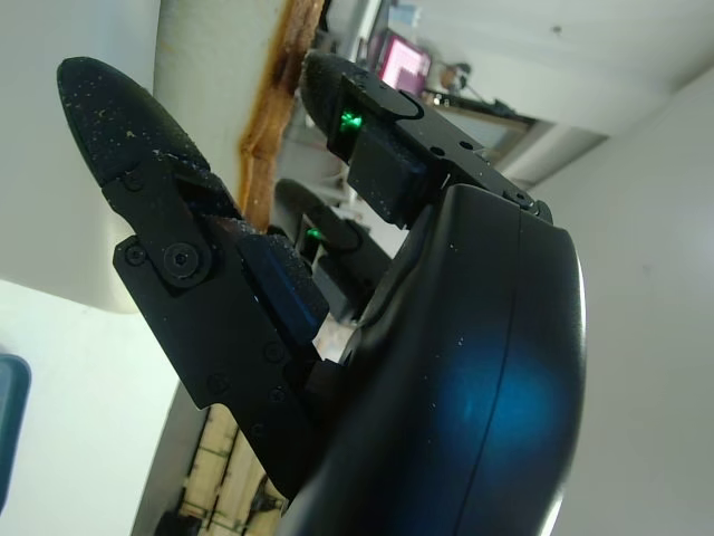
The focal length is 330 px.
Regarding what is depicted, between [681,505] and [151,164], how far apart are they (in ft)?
8.372

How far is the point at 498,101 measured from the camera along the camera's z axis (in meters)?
2.863

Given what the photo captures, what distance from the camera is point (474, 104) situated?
9.849 feet

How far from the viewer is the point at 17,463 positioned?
278 millimetres

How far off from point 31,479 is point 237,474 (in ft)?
10.553

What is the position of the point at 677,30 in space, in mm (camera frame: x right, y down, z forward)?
(2143, -1490, 2037)

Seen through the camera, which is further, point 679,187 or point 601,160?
point 601,160

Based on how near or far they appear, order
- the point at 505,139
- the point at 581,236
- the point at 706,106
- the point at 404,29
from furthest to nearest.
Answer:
the point at 505,139, the point at 581,236, the point at 706,106, the point at 404,29

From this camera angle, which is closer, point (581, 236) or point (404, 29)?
point (404, 29)

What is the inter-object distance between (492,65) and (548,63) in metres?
0.388

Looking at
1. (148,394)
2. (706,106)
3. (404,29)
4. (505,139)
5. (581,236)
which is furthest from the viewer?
(505,139)

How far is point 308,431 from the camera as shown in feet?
0.218

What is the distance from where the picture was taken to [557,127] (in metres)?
3.129

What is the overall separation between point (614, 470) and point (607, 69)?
2695mm

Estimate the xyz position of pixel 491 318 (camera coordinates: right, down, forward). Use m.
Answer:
(0.025, 0.010, 0.057)

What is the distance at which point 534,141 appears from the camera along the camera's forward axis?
3.390 metres

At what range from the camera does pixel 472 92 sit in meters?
2.859

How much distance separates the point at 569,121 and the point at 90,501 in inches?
146.97

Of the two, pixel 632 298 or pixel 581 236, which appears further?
pixel 581 236

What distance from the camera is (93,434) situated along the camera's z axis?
383mm

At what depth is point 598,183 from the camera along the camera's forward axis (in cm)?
294.5

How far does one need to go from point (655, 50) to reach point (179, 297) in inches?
132.03

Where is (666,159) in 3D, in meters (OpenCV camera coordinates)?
(2.356, -0.755, 2.398)
